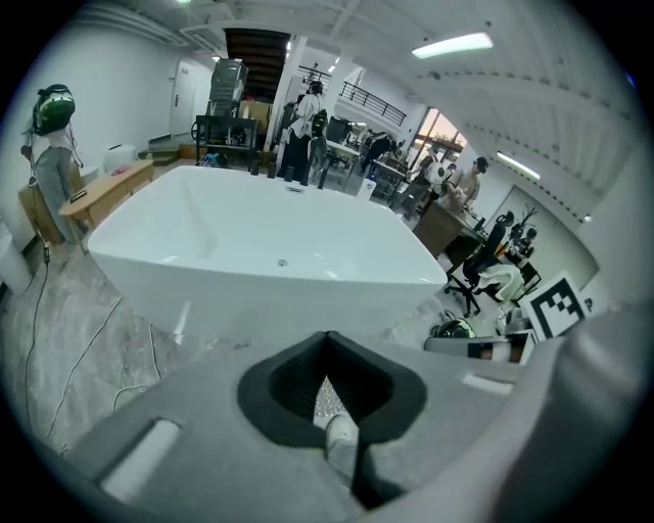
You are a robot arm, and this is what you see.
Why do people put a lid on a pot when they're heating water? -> A lid keeps the heat and steam in, so the water boils sooner.
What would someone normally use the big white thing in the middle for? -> It's a bathtub, normally filled with water so a person can wash or soak in it.
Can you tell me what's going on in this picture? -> A gripper is facing a big white bathtub in a bright, busy workshop, with people and cluttered desks in the background.
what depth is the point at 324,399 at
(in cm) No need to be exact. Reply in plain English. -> Approximately 58cm.
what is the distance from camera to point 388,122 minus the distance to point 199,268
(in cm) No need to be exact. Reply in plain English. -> The gap is 435cm.
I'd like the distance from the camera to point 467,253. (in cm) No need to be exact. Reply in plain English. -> 154cm or so.
